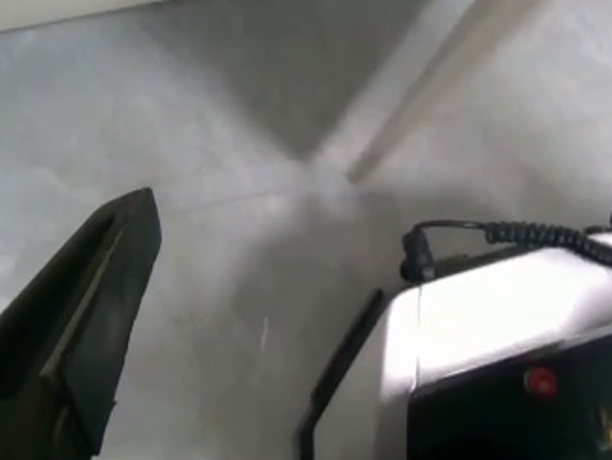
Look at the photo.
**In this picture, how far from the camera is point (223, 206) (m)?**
Somewhere near 0.802 metres.

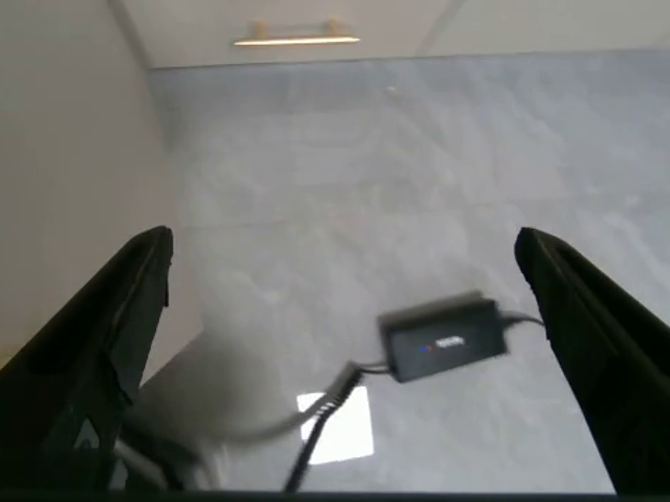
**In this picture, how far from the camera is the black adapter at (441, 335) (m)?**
Somewhere near 0.758 metres.

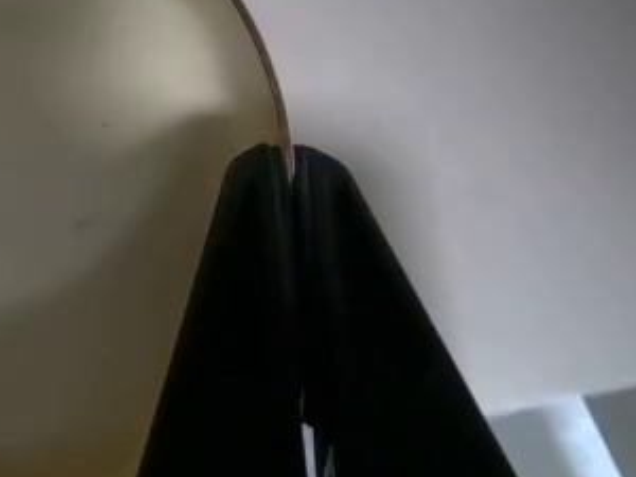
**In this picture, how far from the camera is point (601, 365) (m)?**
Somewhere near 0.170 metres.

